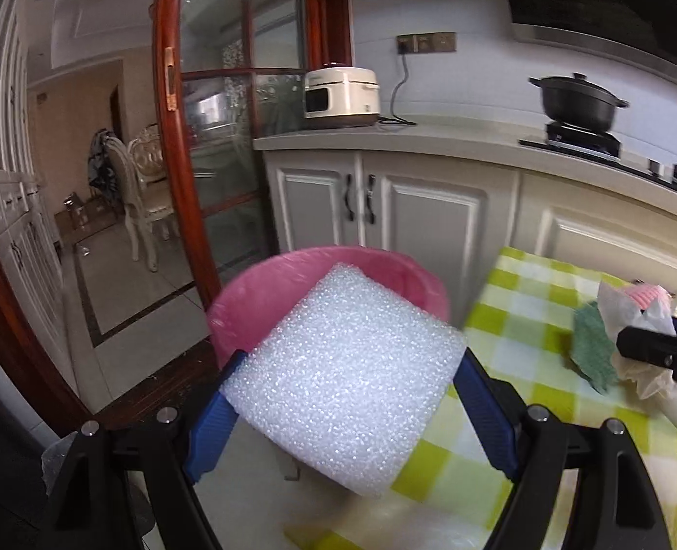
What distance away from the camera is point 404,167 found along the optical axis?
64.0 centimetres

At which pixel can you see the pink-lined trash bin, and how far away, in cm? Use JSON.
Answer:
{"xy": [393, 267], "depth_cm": 37.2}

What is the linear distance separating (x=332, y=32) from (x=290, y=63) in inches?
10.46

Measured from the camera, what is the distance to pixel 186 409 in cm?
7.6

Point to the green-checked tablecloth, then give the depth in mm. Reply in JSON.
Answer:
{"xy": [525, 306], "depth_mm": 372}

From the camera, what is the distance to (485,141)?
0.482 meters

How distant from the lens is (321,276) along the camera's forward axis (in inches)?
16.79

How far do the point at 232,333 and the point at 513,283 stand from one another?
415 millimetres

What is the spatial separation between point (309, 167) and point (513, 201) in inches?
21.76

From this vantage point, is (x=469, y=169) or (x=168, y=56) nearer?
(x=469, y=169)

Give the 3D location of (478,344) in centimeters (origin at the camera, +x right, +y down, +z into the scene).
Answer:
(16.7, 8.4, 32.6)

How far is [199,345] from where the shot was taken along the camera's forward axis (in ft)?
4.043

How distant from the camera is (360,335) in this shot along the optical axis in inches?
3.90

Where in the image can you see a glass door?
(238, 126)

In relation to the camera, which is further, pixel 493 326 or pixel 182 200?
pixel 182 200

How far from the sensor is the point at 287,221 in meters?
0.991

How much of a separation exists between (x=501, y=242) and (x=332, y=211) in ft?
1.533

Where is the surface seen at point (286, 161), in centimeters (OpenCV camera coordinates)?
(-16.2, -34.7, 86.5)

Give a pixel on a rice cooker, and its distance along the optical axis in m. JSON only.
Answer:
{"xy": [340, 97], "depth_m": 0.863}

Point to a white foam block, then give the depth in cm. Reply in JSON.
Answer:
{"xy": [345, 374], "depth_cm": 8.9}

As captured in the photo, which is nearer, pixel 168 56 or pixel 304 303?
pixel 304 303

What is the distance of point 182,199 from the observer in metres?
0.854
